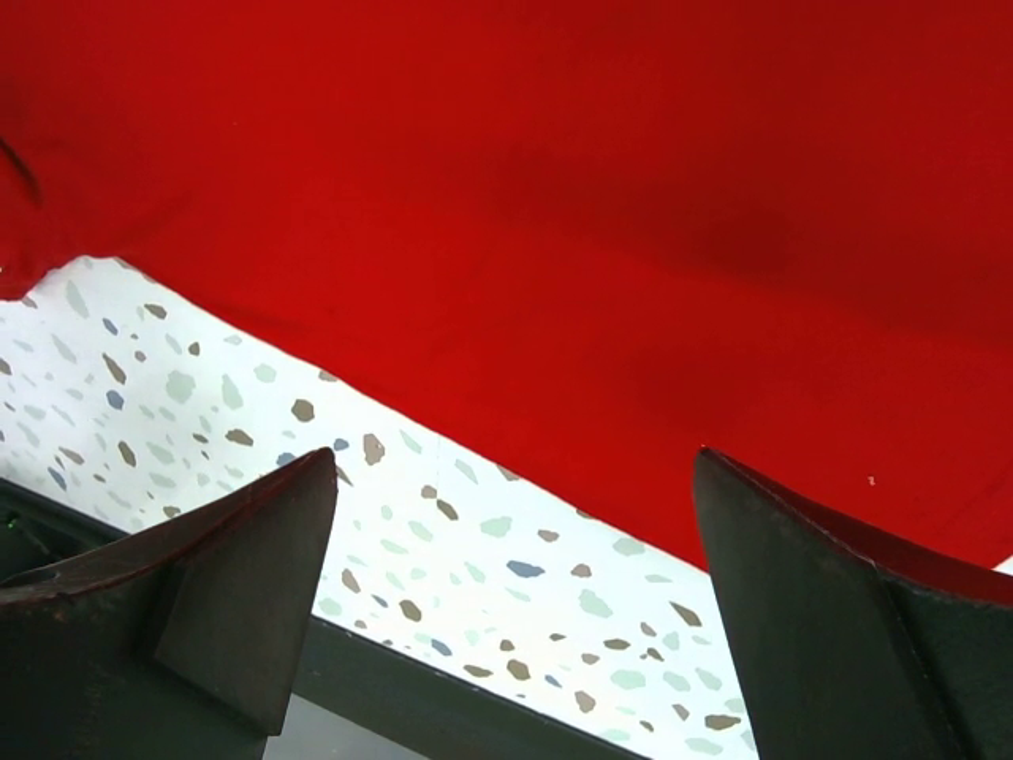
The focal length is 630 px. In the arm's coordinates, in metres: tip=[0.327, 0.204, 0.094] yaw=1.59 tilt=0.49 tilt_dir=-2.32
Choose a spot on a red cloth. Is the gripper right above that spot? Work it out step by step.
Red cloth: pixel (599, 236)
Where the gripper would land: (600, 324)
Error right in the picture ≈ -0.002 m
Error up in the picture ≈ 0.031 m
Picture right, in the arm's axes = (cos(yaw), sin(yaw)) = (cos(1.59), sin(1.59)) = (-0.019, 1.000)
Picture up, in the arm's axes = (-sin(yaw), cos(yaw)) = (-1.000, -0.019)
Move = error right × picture right + error up × picture up = -0.002 × (-0.019, 1.000) + 0.031 × (-1.000, -0.019) = (-0.031, -0.003) m
Target = tip + move = (0.327, 0.204) + (-0.031, -0.003) = (0.296, 0.201) m
Distance to move = √((-0.031)² + (-0.003)²) = 0.031 m
Lined up (within 0.02 m)? 0.031 ≥ 0.02, so no
